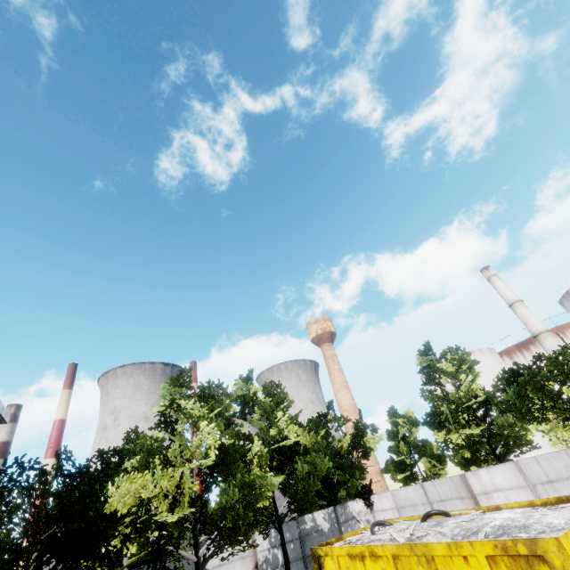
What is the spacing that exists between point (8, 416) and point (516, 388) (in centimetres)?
2415

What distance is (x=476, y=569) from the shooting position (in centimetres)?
752

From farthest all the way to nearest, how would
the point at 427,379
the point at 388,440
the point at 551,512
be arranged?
the point at 388,440
the point at 427,379
the point at 551,512

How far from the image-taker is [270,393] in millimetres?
16922

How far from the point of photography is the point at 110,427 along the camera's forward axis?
70.1 meters

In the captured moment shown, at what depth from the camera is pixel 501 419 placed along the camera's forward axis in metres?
17.2

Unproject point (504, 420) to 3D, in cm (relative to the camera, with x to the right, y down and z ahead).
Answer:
(1257, 777, 1631)

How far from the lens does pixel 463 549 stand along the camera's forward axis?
7789mm

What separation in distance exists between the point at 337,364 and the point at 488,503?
59.0 m

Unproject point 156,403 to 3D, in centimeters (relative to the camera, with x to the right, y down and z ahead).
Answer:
(-3404, 3145, 7538)

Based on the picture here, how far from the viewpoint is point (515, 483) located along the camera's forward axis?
42.3ft

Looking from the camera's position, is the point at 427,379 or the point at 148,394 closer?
the point at 427,379

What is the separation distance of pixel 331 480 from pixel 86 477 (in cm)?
1554

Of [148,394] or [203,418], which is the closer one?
[203,418]

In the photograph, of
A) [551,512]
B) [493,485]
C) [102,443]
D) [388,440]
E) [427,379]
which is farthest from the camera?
[102,443]

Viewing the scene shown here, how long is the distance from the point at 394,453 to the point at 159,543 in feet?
61.8

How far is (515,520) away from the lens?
27.8 ft

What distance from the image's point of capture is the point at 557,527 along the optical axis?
24.2ft

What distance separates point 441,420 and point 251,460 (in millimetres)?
11666

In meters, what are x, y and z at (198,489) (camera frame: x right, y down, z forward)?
(-3.16, 7.45, 10.38)

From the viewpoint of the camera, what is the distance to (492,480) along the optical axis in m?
13.7

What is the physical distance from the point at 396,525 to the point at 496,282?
39702 millimetres

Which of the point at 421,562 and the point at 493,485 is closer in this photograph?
the point at 421,562
